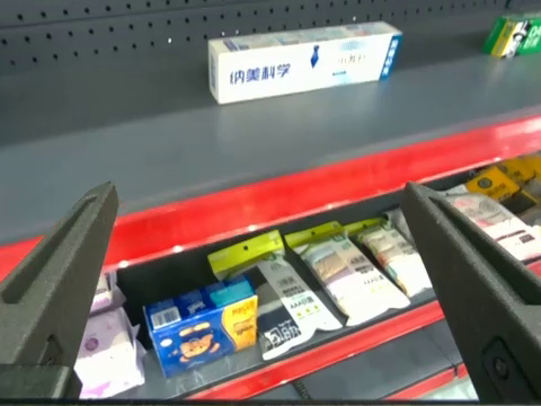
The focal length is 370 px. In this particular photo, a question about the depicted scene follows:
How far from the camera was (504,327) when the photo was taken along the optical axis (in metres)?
0.084

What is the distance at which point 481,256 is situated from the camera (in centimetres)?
10.1

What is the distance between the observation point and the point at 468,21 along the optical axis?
661 millimetres

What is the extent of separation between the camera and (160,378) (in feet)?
1.905

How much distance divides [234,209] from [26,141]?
220mm

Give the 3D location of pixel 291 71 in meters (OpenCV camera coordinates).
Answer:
(0.023, -0.145, 0.414)

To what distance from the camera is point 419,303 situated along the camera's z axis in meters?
0.729

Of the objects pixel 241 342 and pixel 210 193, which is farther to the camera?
pixel 241 342

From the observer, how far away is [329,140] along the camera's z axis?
0.358 meters

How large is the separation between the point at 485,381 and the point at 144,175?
27.3 centimetres

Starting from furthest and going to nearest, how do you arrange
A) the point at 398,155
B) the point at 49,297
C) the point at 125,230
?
1. the point at 398,155
2. the point at 125,230
3. the point at 49,297

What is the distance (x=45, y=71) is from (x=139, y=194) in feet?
0.997

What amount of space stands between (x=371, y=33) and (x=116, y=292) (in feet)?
1.840

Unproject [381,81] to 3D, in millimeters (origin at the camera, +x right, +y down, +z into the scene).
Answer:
(135, -148, 467)

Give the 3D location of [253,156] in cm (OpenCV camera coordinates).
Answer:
(-1.5, -4.2, 33.3)

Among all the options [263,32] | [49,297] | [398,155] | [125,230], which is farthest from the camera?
[263,32]

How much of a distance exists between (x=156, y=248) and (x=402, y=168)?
0.802ft

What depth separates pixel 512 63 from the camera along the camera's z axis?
1.754 ft

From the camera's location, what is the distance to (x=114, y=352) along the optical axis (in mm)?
512

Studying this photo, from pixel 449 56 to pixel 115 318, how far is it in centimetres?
62.0

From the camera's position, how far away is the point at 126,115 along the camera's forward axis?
0.380 m

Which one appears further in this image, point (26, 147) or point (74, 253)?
point (26, 147)

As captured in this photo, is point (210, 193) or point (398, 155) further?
point (398, 155)
